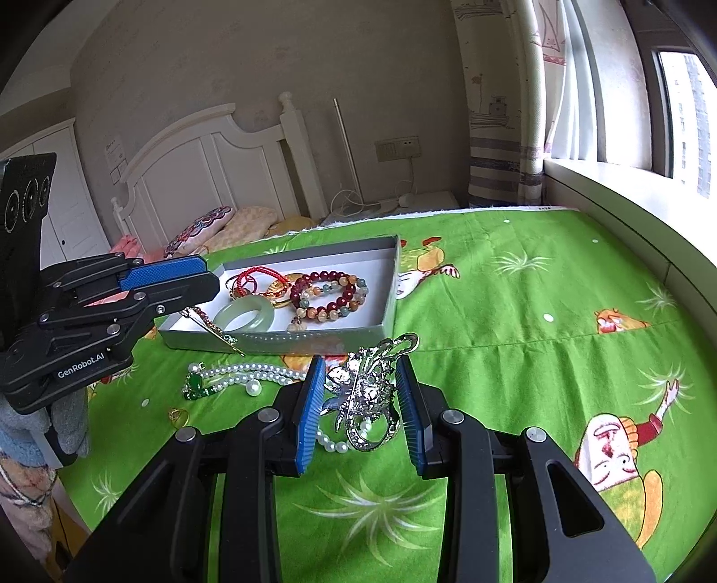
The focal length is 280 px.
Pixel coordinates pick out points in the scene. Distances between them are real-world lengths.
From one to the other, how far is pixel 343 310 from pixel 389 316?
6.0 cm

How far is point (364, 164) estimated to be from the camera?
1.036 meters

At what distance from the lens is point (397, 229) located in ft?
1.394

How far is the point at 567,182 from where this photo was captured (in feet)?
1.302

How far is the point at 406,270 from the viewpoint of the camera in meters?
0.322

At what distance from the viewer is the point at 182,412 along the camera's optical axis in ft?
0.676

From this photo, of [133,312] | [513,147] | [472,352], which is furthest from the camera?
[513,147]

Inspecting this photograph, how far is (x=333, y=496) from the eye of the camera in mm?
132

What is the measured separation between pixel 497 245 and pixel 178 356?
42.8cm

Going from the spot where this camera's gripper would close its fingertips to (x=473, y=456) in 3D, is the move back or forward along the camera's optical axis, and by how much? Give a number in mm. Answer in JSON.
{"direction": "back", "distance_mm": 74}

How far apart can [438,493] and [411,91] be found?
114.2cm

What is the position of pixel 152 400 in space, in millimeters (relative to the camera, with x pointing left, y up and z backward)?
(232, -116, -227)

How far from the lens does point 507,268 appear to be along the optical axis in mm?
280

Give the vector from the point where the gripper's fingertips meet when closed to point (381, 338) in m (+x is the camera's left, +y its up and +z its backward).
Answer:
(-0.014, 0.005, -0.080)

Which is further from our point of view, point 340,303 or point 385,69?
point 385,69

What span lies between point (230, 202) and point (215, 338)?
1155 millimetres

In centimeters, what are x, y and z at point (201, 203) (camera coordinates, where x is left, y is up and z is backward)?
(82.5, 47.9, -120.4)

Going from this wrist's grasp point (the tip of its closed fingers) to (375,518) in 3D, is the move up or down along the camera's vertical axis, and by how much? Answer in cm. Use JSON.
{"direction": "down", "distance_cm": 8.7}

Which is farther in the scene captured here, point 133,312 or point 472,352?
point 472,352

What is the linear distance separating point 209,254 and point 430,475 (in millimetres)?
663

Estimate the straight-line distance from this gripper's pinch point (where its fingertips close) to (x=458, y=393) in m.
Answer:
0.085

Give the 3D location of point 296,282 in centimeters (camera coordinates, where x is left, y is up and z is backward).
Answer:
(7.5, 1.6, -31.8)

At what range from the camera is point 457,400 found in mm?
169

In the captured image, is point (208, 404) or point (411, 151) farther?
point (411, 151)

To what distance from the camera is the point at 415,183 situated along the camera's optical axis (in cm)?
104.7

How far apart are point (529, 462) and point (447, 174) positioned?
113.2cm

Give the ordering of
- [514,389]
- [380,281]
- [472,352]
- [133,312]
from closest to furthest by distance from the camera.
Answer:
1. [133,312]
2. [514,389]
3. [472,352]
4. [380,281]
